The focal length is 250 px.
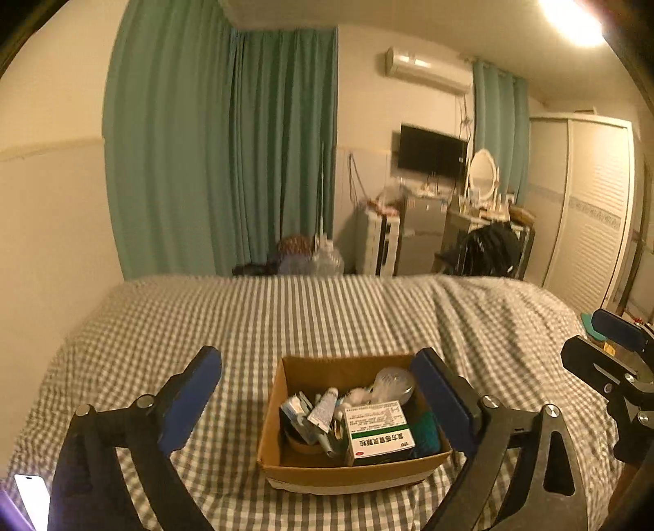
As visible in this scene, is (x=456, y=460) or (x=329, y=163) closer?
(x=456, y=460)

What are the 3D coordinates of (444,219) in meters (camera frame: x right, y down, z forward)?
(1.060, -0.503, 1.868)

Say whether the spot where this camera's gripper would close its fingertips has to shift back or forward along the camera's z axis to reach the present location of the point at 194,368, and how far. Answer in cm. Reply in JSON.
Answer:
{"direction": "back", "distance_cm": 3.8}

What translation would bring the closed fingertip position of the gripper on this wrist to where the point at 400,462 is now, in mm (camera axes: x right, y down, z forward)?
(86, 155, 70)

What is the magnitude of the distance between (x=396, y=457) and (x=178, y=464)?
0.990ft

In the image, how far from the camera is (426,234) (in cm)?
190.7

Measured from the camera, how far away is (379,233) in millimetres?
1843

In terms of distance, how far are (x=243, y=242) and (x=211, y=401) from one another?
2037 millimetres

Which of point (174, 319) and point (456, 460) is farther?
point (174, 319)

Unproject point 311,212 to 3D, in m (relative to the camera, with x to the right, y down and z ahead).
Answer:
(-0.055, -0.620, 2.269)

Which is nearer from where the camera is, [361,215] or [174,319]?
[174,319]

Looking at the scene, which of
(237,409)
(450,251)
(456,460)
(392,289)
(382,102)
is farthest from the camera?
(382,102)

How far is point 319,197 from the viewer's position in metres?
2.214

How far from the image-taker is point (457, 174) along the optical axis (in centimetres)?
197.7

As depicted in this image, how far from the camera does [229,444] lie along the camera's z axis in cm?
30.9

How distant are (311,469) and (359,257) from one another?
6.490ft

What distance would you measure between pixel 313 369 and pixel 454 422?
31.3 cm

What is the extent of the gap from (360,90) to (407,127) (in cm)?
53.2

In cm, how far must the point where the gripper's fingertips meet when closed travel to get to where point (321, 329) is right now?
42.4

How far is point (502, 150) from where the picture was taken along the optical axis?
1818 millimetres

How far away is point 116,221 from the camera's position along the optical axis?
0.630m

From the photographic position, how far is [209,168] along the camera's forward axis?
4.892ft

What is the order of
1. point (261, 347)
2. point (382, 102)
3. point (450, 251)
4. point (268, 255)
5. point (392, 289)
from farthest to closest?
point (268, 255)
point (382, 102)
point (450, 251)
point (392, 289)
point (261, 347)

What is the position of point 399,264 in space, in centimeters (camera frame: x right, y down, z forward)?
(67.7, -12.4, 199.9)

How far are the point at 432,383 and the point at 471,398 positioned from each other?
25 millimetres

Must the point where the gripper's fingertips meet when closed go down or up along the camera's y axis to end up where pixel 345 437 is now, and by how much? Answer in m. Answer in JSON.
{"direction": "down", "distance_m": 0.167}

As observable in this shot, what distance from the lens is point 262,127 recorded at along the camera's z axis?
6.142 feet
